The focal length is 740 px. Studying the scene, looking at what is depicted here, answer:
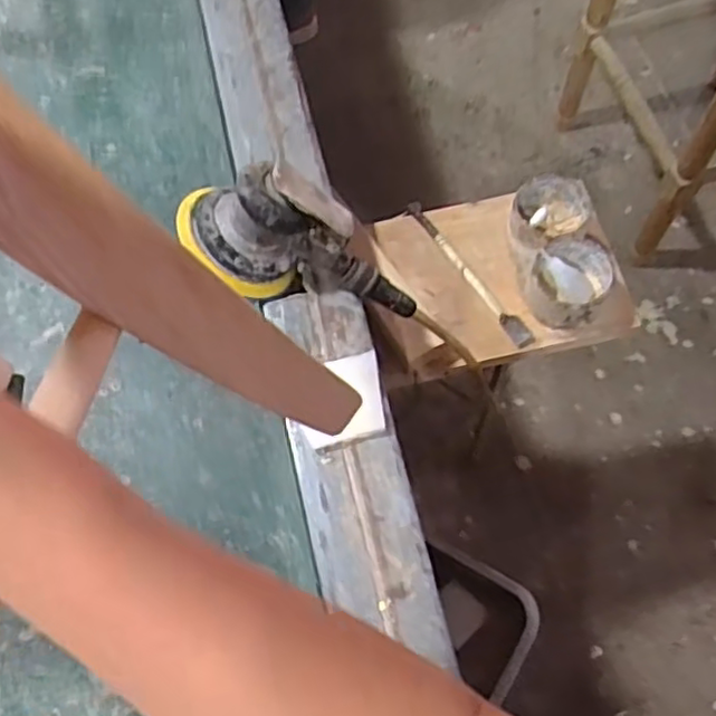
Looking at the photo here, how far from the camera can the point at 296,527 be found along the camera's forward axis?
58.0 centimetres

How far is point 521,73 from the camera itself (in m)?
1.713

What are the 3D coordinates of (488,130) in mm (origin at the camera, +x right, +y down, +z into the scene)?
(281, -489, 1655)

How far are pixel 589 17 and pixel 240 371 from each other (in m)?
1.321

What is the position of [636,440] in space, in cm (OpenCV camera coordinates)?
(48.8, 14.7, 131.6)

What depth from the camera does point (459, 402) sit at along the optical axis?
1323mm

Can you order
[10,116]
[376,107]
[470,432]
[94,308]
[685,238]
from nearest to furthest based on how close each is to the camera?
1. [10,116]
2. [94,308]
3. [470,432]
4. [685,238]
5. [376,107]

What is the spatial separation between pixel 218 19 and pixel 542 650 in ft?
3.344

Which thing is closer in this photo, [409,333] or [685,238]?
[409,333]

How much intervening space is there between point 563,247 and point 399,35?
3.776 feet

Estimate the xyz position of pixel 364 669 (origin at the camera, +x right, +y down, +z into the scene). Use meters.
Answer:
(0.002, 0.100, 0.231)

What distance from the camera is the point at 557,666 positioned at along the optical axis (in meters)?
1.171

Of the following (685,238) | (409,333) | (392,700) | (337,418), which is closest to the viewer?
(392,700)

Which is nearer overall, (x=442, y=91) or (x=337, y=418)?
(x=337, y=418)

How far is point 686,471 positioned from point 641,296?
343 millimetres

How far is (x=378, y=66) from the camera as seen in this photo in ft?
5.648

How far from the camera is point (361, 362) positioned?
0.646 m

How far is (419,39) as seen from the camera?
1.753 meters

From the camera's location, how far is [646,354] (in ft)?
4.614

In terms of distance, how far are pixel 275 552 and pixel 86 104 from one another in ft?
1.694

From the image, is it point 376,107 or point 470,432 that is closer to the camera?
point 470,432

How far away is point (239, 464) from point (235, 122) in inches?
14.54

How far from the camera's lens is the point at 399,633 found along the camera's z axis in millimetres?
553
